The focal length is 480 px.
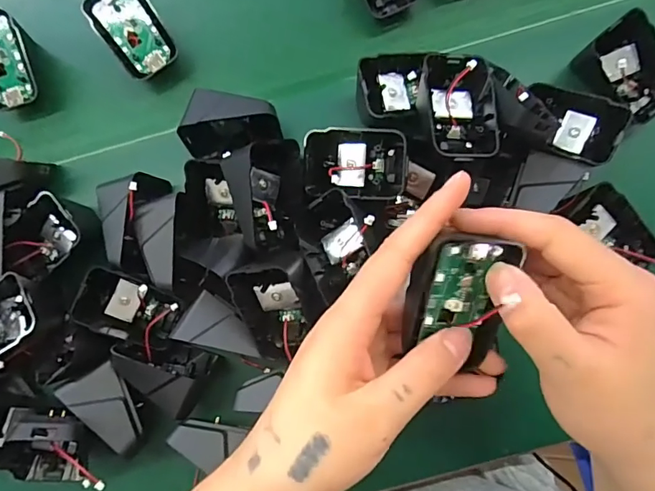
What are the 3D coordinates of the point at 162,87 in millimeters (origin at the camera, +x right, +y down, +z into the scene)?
(-135, -129, 387)

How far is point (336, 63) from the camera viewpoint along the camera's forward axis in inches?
15.01

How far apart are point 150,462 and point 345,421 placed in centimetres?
22.5

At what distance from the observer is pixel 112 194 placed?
336 mm

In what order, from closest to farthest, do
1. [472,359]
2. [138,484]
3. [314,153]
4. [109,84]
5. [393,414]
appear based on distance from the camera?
[393,414] < [472,359] < [314,153] < [138,484] < [109,84]

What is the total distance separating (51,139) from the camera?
0.392 m

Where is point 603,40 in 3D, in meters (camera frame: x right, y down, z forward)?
(0.184, -0.136, 0.317)

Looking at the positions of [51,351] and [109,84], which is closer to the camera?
[51,351]

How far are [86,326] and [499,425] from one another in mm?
295

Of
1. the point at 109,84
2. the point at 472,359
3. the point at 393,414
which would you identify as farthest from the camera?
the point at 109,84

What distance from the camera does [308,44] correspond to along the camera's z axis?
1.275 feet

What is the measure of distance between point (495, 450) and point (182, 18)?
412mm

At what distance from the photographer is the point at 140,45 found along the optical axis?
36.3 cm

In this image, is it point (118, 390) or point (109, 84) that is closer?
point (118, 390)

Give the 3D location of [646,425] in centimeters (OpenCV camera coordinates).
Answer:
(13.1, 7.4, 19.5)

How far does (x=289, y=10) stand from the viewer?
392 millimetres

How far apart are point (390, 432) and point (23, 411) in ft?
0.914

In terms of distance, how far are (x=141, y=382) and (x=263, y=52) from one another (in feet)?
0.890

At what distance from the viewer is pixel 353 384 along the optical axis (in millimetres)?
207

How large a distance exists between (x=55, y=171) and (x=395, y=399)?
1.048 ft

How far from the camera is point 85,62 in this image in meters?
0.393

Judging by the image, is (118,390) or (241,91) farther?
(241,91)

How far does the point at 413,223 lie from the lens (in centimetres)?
20.6
